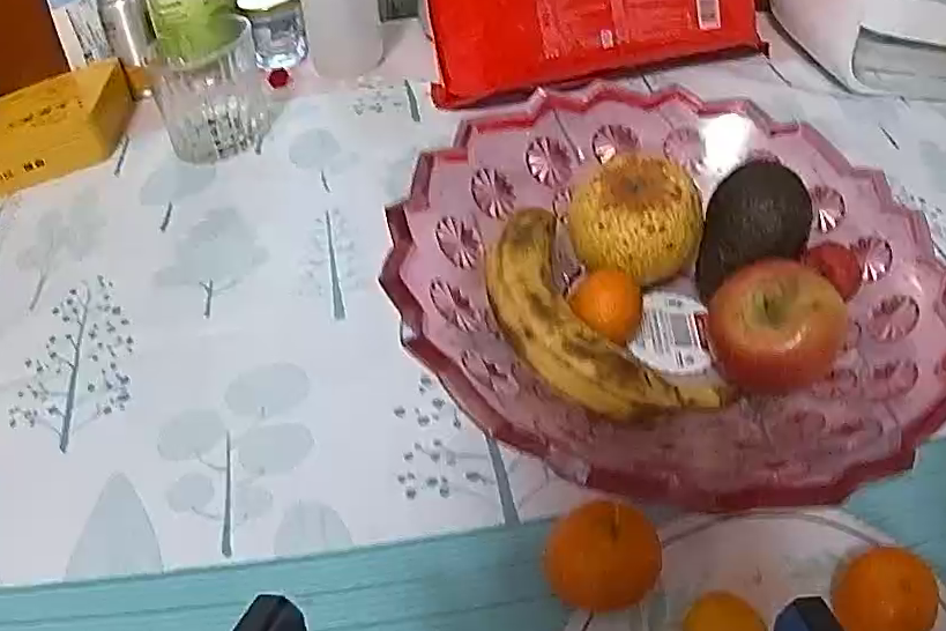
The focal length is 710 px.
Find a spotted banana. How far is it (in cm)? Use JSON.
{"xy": [535, 319], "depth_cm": 30.3}
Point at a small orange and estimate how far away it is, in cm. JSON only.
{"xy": [606, 304], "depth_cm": 32.8}
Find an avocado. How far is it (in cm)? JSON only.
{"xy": [753, 214], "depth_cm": 33.5}
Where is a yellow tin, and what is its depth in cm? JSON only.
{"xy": [25, 134], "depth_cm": 42.1}
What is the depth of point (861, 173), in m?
0.35
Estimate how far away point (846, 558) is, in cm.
29.8
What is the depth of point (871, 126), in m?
0.50
